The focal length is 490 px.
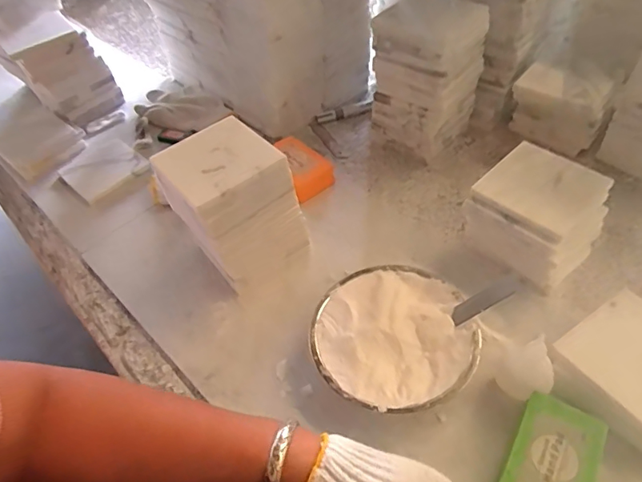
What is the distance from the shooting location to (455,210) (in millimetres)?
607

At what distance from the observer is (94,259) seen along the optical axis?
0.615 meters

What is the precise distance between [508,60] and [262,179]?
0.391 meters

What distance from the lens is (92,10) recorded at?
118.9 cm

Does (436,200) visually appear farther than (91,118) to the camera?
No

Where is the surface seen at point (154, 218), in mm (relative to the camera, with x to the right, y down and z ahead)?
(-219, -30, 643)

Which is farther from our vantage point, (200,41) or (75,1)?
(75,1)

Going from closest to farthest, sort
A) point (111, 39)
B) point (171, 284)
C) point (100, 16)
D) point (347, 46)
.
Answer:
point (171, 284) < point (347, 46) < point (111, 39) < point (100, 16)

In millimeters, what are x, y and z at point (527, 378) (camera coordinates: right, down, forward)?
(170, 113, 402)

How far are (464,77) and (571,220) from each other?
25.2 cm

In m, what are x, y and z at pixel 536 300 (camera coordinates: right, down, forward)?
(0.222, 0.061, 0.500)

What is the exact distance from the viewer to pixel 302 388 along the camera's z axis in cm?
46.2

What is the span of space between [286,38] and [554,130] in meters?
0.371

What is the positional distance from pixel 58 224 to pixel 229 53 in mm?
350

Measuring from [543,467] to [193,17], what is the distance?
28.40 inches

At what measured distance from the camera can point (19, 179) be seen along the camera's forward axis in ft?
2.434

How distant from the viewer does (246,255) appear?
0.517m

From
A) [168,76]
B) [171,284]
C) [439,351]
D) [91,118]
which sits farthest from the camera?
[168,76]

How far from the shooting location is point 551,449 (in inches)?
14.84

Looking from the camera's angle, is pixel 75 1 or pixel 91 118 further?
pixel 75 1

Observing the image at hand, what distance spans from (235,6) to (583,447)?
632 millimetres

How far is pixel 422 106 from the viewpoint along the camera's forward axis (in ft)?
2.037

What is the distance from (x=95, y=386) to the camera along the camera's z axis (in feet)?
1.098
